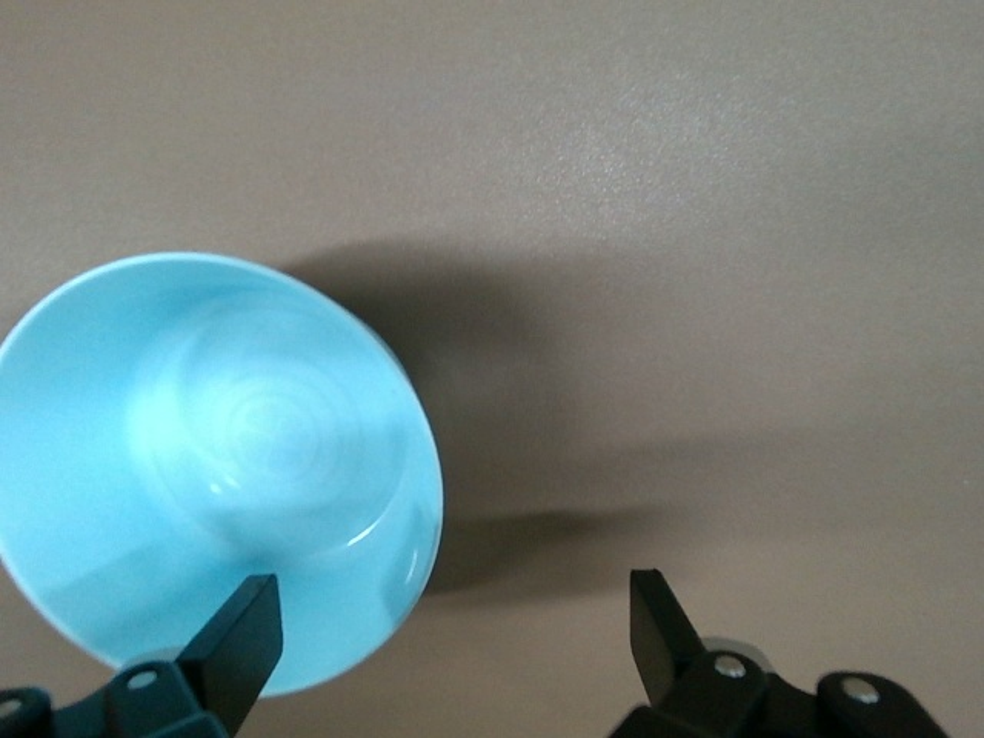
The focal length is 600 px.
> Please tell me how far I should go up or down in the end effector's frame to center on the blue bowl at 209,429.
Up by 0.037 metres
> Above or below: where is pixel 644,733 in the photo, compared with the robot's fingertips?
Below
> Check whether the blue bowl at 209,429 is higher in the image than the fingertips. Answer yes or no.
Yes
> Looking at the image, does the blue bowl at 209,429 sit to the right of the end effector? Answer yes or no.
No
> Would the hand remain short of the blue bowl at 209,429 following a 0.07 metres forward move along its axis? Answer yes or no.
No
